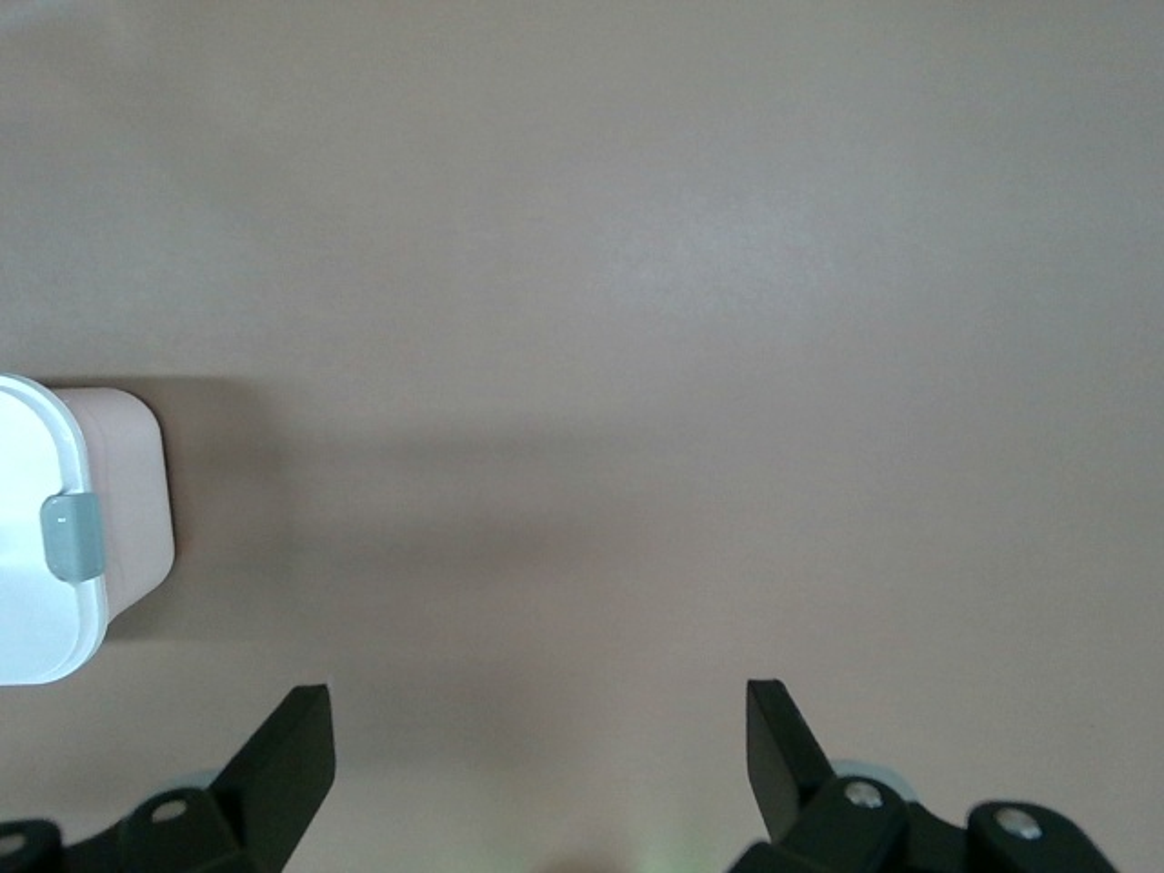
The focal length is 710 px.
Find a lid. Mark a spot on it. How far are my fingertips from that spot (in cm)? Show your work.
Where the fingertips would meet: at (539, 695), depth ≈ 16.4 cm
Lid: at (55, 610), depth ≈ 52.1 cm
Forward = object depth - fingertip depth = 52.1 - 16.4 = 35.7 cm
Right of the fingertips ≈ -38.6 cm
Down from the fingertips ≈ 6.8 cm
Straight-line distance = √(forward² + right² + down²) = √(35.7² + (-38.6)² + 6.8²) = 53.0 cm
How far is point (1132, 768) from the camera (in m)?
0.66
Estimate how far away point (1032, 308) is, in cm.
60.0
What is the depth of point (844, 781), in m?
0.11
